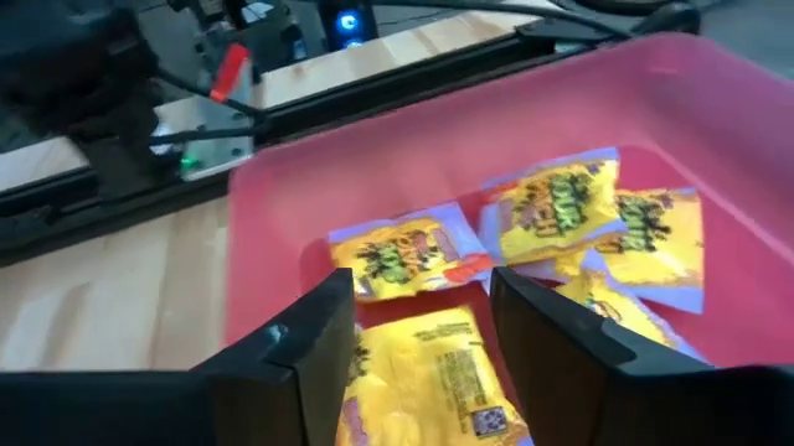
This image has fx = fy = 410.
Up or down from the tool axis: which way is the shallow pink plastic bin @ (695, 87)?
Up.
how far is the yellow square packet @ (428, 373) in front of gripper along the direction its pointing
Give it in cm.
3.2 centimetres.
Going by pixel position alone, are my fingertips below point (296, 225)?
Yes.
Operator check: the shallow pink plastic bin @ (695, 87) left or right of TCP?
Right.
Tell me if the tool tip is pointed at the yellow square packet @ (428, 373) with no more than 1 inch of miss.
No.
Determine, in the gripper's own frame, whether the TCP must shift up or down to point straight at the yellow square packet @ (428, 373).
Down.
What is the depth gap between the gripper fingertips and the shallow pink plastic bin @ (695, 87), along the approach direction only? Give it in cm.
12.9 centimetres.
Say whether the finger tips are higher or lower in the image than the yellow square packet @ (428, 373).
Higher.
